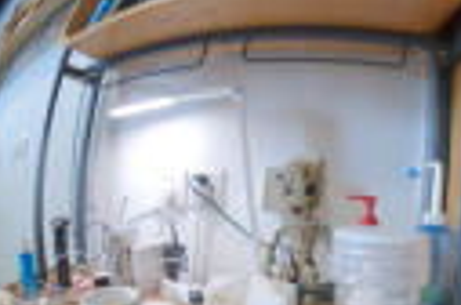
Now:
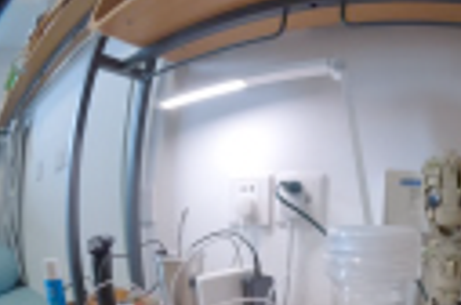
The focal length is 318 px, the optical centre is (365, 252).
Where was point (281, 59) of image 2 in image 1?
[200, 78]
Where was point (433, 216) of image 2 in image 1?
[289, 200]
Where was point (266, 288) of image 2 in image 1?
[181, 252]
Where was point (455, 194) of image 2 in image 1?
[302, 185]
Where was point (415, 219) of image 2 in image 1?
[281, 203]
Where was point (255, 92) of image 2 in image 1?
[179, 106]
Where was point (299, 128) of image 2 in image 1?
[209, 134]
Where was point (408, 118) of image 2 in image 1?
[288, 127]
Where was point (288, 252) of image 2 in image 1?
[197, 228]
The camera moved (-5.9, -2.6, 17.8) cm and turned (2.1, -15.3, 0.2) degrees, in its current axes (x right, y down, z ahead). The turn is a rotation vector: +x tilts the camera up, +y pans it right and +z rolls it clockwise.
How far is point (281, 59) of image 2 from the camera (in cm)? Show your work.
Match in image 1: (200, 78)
Lens distortion: too large to triangulate
Depth ~ 47.8 cm
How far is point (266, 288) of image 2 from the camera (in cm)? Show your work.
Match in image 1: (181, 252)
Lens distortion: too large to triangulate
Depth ~ 42.8 cm
